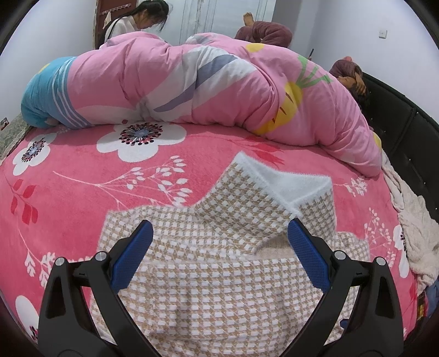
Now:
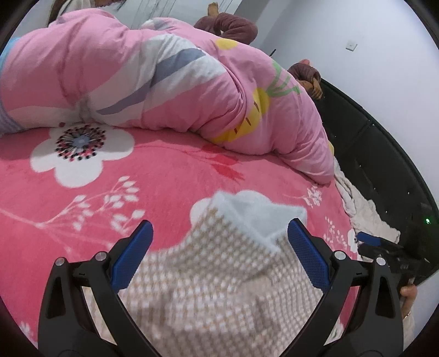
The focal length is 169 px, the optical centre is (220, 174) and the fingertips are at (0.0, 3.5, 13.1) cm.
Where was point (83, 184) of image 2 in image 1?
[140, 160]
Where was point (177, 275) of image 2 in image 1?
[202, 226]
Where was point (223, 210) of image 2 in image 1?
[241, 165]
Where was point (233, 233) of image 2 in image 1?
[251, 187]
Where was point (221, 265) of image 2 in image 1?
[240, 219]
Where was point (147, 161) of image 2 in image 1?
[196, 146]
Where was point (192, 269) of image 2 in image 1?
[214, 221]
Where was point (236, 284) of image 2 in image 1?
[255, 245]
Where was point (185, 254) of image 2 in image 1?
[208, 204]
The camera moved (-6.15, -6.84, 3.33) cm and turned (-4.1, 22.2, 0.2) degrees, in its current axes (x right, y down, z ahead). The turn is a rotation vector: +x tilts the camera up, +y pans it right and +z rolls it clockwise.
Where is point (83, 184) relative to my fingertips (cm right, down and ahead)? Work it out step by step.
Match in image 1: (140, 160)
Lens distortion: too large to triangulate
Estimated depth ≈ 21.6 cm
Right of the camera ≈ -23.2 cm
Down from the camera ≈ 1.7 cm
Offset = (right, down, depth) − fingertips = (-23.2, 1.7, 21.6) − (0.0, 3.5, 13.1) = (-23.2, -1.8, 8.5) cm
Between the fingers? no
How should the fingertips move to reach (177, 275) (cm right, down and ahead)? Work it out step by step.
Match in image 1: (202, 226)
Lens distortion: too large to triangulate
Estimated depth ≈ 17.9 cm
Right of the camera ≈ -5.3 cm
Down from the camera ≈ 12.6 cm
Offset = (right, down, depth) − fingertips = (-5.3, 12.6, 17.9) − (0.0, 3.5, 13.1) = (-5.3, 9.1, 4.8) cm
Between the fingers? no
